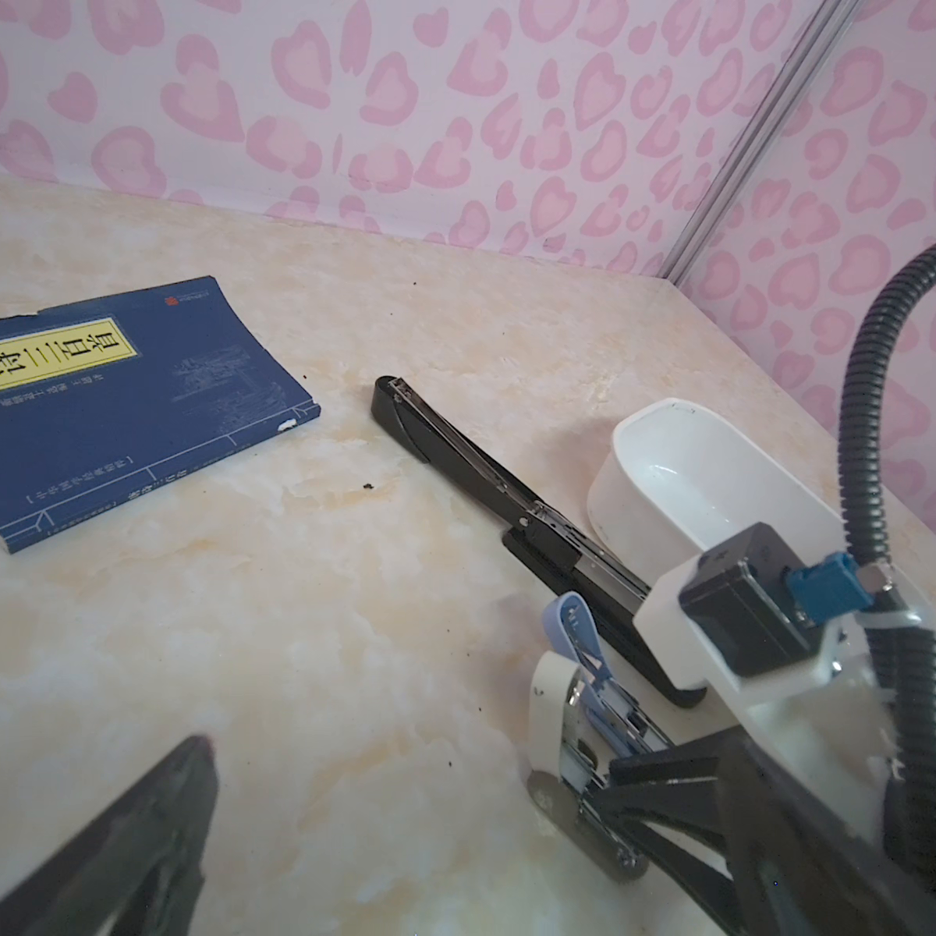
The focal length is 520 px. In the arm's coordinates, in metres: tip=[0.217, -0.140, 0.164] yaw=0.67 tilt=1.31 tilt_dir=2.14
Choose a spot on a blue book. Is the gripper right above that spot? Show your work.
Blue book: pixel (78, 404)
Spot straight below the gripper: (307, 928)
Offset right in the image ~ -0.171 m
Offset up in the image ~ 0.204 m
Image right, in the arm's axes = (cos(yaw), sin(yaw)) = (cos(0.67), sin(0.67)) = (0.784, 0.621)
Image up, in the arm's axes = (-sin(yaw), cos(yaw)) = (-0.621, 0.784)
Move = offset right * image right + offset up * image up = -0.171 * (0.784, 0.621) + 0.204 * (-0.621, 0.784) = (-0.261, 0.054) m
New position = tip + move = (0.217, -0.140) + (-0.261, 0.054) = (-0.044, -0.086) m
Distance to move = sqrt((-0.261)**2 + 0.054**2) = 0.267 m
Lined up (within 0.02 m)? 0.267 >= 0.02, so no
